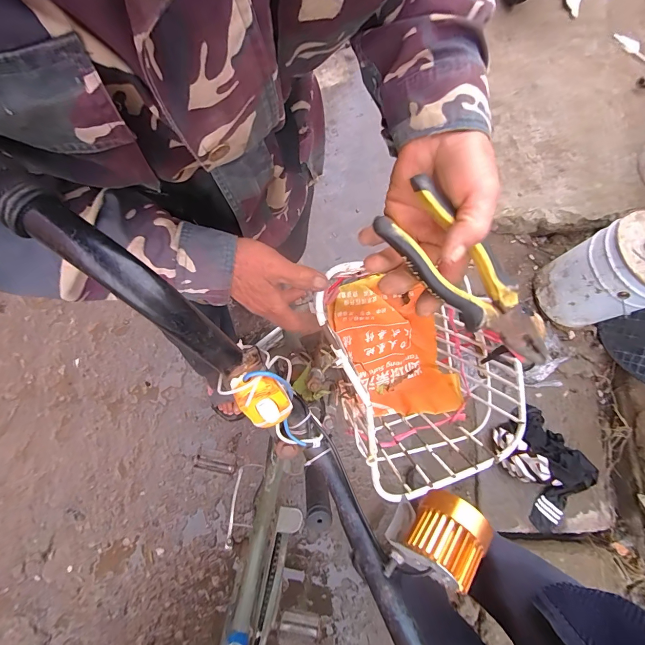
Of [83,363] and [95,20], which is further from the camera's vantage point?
[83,363]

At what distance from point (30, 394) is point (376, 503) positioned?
1181 mm

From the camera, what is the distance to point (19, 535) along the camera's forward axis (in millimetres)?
1067

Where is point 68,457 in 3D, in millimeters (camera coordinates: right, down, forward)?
(-802, 427, 1124)

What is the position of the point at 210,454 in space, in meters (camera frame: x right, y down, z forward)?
(-0.292, 0.344, 0.929)

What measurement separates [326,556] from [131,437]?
71.8cm

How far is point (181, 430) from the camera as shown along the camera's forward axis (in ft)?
3.829

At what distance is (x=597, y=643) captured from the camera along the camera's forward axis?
44.8 centimetres

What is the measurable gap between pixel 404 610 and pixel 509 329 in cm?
23.2

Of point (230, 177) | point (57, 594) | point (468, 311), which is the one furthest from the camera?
point (57, 594)

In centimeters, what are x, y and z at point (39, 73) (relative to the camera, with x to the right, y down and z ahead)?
(-12.0, -10.5, 15.1)

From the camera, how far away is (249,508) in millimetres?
1124

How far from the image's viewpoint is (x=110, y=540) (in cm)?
106.8

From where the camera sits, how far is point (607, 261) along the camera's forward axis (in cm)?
107.2

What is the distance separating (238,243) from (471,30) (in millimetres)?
262

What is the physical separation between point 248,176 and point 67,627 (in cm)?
134.7

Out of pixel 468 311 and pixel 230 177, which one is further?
pixel 230 177

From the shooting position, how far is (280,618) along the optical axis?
33.69 inches

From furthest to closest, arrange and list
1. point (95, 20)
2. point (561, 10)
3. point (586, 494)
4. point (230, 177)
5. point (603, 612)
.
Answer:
point (561, 10), point (586, 494), point (603, 612), point (230, 177), point (95, 20)

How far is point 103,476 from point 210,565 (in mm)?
430

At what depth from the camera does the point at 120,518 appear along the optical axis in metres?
1.087

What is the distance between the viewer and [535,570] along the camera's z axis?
24.14 inches

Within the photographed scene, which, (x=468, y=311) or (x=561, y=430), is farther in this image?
(x=561, y=430)
